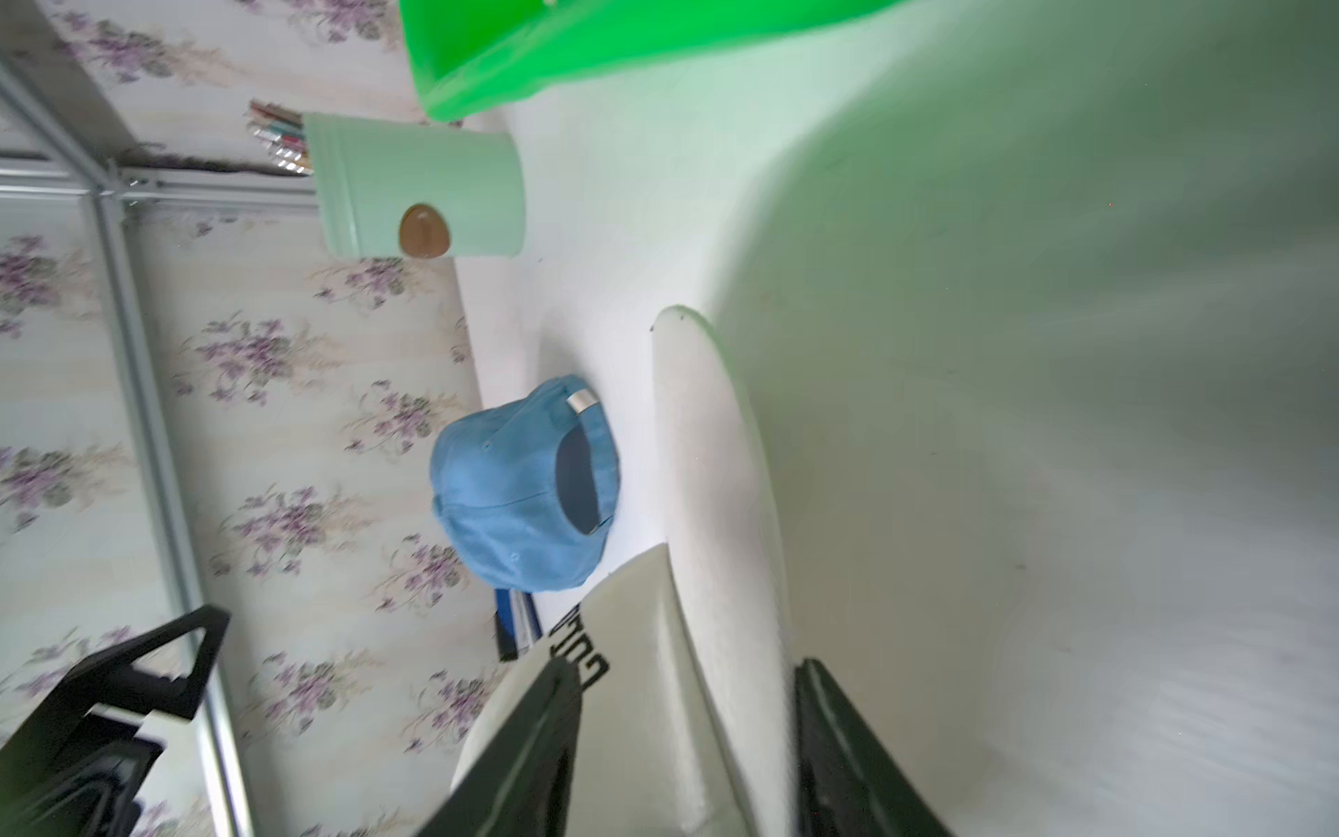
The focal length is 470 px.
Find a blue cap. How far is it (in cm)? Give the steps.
Pixel: (513, 483)
Endpoints: (495, 408), (574, 587)
Size in pixels = sqrt((574 - 495)^2 + (587 - 408)^2) = 196 px
Actual size ≈ 14.9 cm
Distance = focal length * actual size / size in pixels = 470 * 14.9 / 196 = 35.7 cm
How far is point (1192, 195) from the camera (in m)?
0.097
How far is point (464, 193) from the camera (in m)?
0.406
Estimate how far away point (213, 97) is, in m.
0.530
